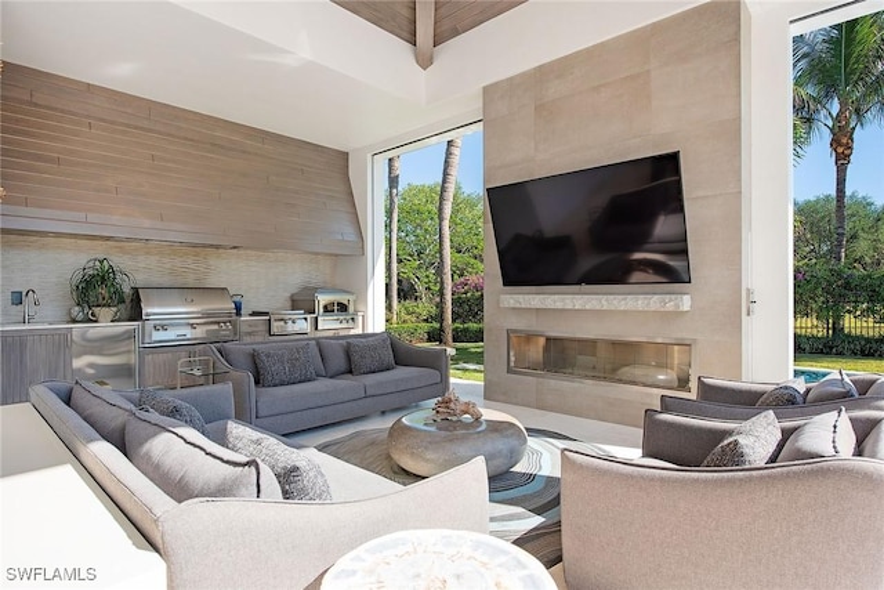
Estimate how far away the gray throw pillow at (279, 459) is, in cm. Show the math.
Endpoints: (231, 420), (325, 501)
Actual size ≈ 34.7 cm
Apparent size = √((325 - 231)² + (501 - 420)²) = 124 px
Focal length ≈ 490 px
Depth = focal length × actual size / apparent size = 490 × 34.7 / 124 = 137.1 cm
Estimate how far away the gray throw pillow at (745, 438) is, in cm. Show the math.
Endpoints: (708, 467), (771, 410)
Actual size ≈ 26.6 cm
Apparent size = √((771 - 708)² + (467 - 410)²) = 85 px
Depth = focal length × actual size / apparent size = 490 × 26.6 / 85 = 153.3 cm
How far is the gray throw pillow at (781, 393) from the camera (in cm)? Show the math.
Endpoints: (756, 403), (804, 399)
Actual size ≈ 21.0 cm
Apparent size = √((804 - 756)² + (403 - 399)²) = 48 px
Depth = focal length × actual size / apparent size = 490 × 21.0 / 48 = 214.4 cm
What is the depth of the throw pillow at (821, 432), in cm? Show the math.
Endpoints: (779, 453), (856, 447)
Actual size ≈ 23.2 cm
Apparent size = √((856 - 779)² + (453 - 447)²) = 77 px
Depth = focal length × actual size / apparent size = 490 × 23.2 / 77 = 147.6 cm
